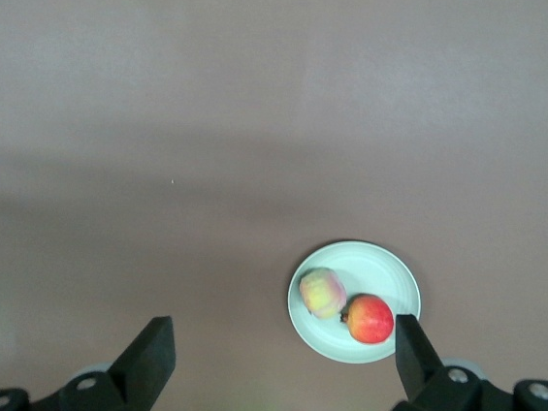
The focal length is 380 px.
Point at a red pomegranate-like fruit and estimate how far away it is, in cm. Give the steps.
Location: (369, 318)
Opposite edges: (354, 297), (382, 340)
Apparent span = sqrt((382 - 354)^2 + (340 - 297)^2) = 51 px
Physical span ≈ 7.9 cm
Distance = focal length * physical span / apparent span = 380 * 7.9 / 51 = 58.9 cm
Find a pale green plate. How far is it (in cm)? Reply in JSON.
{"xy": [367, 268], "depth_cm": 64.0}
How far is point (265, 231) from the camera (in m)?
0.653
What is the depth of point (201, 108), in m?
0.623
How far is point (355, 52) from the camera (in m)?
0.578
